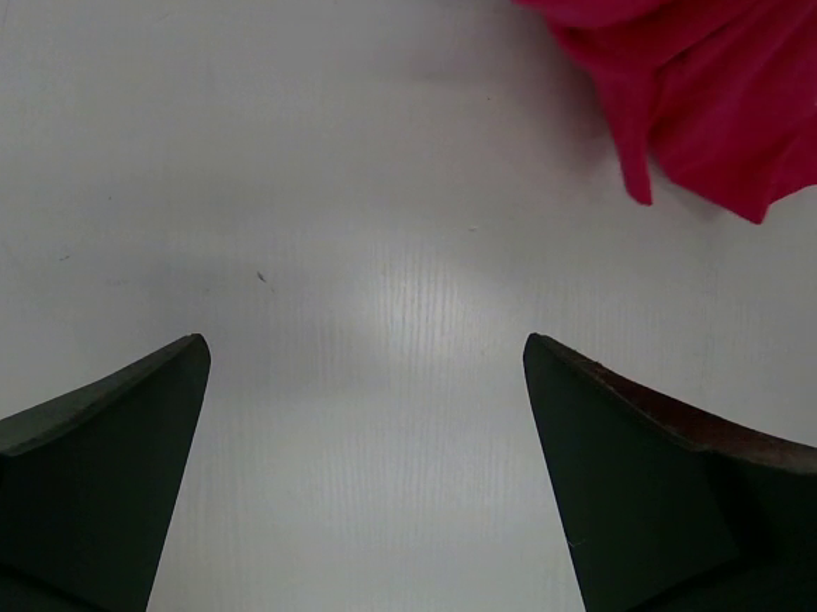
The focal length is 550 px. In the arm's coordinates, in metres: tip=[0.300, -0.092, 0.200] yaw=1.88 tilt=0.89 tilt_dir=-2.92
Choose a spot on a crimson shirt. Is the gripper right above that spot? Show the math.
Crimson shirt: pixel (684, 64)
Going straight down, the gripper lands at: (336, 311)
Error right in the image: about 0.190 m
Error up in the image: about 0.137 m
Image right, in the arm's axes = (cos(yaw), sin(yaw)) = (cos(1.88), sin(1.88)) = (-0.304, 0.953)
Image up, in the arm's axes = (-sin(yaw), cos(yaw)) = (-0.953, -0.304)
Move = error right * image right + error up * image up = 0.190 * (-0.304, 0.953) + 0.137 * (-0.953, -0.304) = (-0.188, 0.139) m
Target = tip + move = (0.300, -0.092) + (-0.188, 0.139) = (0.112, 0.047) m
Length of the move = sqrt((-0.188)^2 + 0.139^2) = 0.234 m
Lined up (within 0.02 m)? 0.234 >= 0.02, so no
